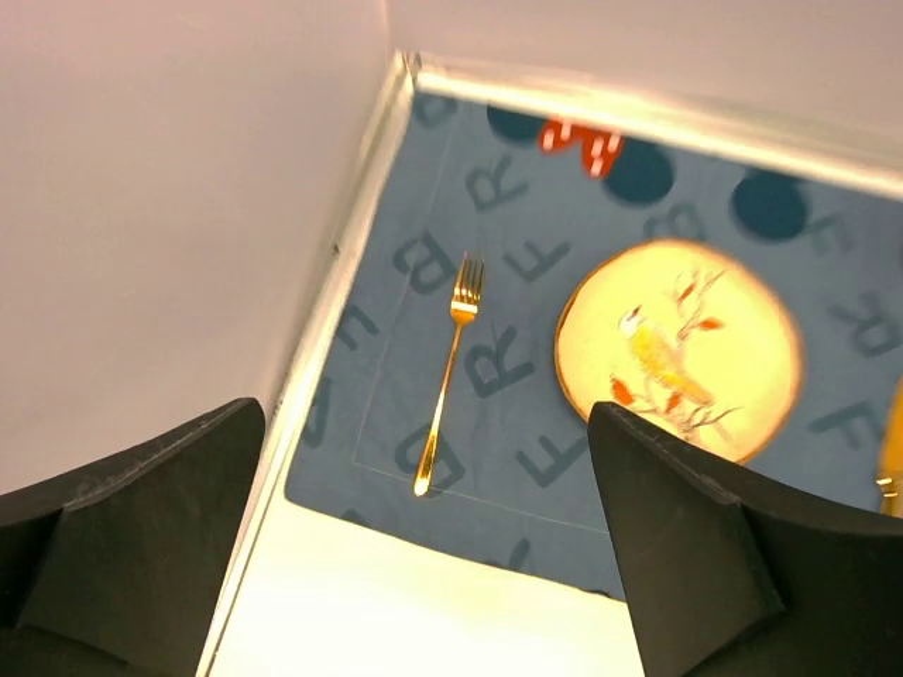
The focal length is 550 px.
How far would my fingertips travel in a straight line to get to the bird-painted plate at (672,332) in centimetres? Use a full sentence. From the end effector fingertips to the bird-painted plate it is 38.7 centimetres.
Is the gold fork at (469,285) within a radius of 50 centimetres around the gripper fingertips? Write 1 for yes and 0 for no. 1
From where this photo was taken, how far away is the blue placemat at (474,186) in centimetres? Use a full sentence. The z-distance from the camera to the blue placemat is 52.9 centimetres.
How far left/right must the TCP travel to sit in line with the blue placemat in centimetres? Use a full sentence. Taken left-right from the claw, the blue placemat is located 3.2 centimetres to the right.
